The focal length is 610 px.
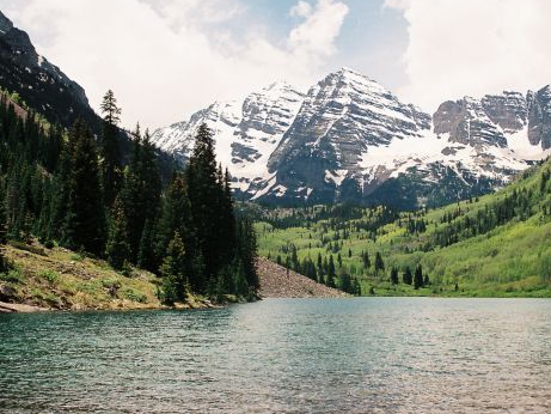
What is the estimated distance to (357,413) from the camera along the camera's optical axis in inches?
1296

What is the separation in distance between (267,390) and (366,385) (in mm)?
7082

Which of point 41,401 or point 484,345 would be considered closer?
point 41,401

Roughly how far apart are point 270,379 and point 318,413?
10.9 meters

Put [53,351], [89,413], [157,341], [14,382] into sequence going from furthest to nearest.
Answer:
[157,341]
[53,351]
[14,382]
[89,413]

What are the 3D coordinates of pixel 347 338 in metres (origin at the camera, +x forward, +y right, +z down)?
(75.59, 9.00, 16.41)

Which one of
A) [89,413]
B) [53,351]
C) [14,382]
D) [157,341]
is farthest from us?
[157,341]

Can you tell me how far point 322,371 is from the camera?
4746 cm

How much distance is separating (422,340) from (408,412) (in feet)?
136

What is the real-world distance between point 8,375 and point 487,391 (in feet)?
106

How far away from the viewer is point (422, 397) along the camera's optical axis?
122 feet

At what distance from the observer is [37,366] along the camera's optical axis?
46039mm

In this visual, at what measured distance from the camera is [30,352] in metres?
51.9

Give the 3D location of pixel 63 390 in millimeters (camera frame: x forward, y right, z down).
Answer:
(38276, -13136, 11422)

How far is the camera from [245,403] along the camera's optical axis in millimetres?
35380

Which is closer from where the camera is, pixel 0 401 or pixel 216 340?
pixel 0 401

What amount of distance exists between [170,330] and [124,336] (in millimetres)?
9356

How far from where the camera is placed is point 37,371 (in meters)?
44.1

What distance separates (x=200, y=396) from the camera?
3760cm

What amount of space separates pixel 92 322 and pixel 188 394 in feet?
146

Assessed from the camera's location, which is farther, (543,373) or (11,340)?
(11,340)

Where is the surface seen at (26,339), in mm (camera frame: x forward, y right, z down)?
(59434, -23898, 12733)

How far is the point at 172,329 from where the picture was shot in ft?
248
